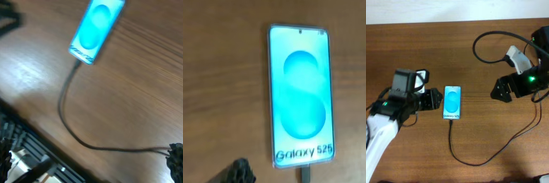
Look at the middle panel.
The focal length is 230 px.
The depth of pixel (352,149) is 0.264 m.
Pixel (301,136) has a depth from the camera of 0.240 m.
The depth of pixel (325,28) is 0.261 m.
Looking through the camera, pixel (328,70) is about 0.252 m away.
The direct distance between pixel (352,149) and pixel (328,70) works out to 0.099 m.
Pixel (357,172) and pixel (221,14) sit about 0.230 m from each other.
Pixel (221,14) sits 0.232 m from the camera.
